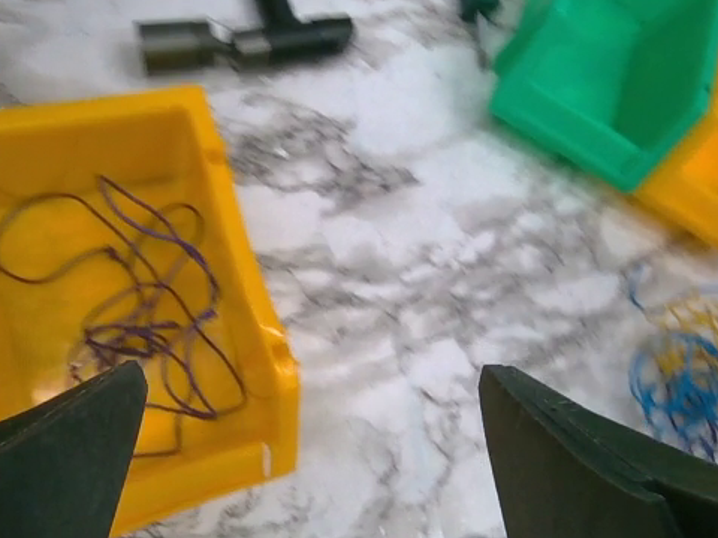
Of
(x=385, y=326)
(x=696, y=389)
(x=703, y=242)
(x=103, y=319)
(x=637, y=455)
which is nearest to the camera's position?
(x=637, y=455)

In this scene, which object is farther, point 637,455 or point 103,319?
point 103,319

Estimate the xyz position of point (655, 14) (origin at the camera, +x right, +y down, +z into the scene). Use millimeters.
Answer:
(230, -197, 471)

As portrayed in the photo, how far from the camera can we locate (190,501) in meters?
0.256

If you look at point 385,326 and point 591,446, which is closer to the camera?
point 591,446

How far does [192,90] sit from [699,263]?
392mm

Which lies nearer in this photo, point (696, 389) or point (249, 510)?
point (249, 510)

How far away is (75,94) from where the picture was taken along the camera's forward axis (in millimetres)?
316

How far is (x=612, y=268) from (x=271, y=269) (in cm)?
24.6

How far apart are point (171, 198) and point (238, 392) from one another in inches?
4.36

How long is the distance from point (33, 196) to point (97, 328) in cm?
7.2

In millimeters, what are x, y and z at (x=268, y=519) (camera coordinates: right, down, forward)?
(-47, 130, 295)

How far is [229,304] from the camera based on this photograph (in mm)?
273

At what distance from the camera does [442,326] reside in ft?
1.181

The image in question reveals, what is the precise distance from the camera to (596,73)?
0.456 metres

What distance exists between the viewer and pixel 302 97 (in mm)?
366

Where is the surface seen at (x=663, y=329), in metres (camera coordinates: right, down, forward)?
(0.218, 0.044, 0.423)

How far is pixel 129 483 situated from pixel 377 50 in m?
0.302

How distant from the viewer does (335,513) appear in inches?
12.13

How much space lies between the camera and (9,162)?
0.810 feet

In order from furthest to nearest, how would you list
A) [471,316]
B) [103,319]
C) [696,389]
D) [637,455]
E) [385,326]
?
[696,389]
[471,316]
[385,326]
[103,319]
[637,455]

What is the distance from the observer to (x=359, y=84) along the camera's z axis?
0.383 metres

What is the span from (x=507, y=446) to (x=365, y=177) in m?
0.252
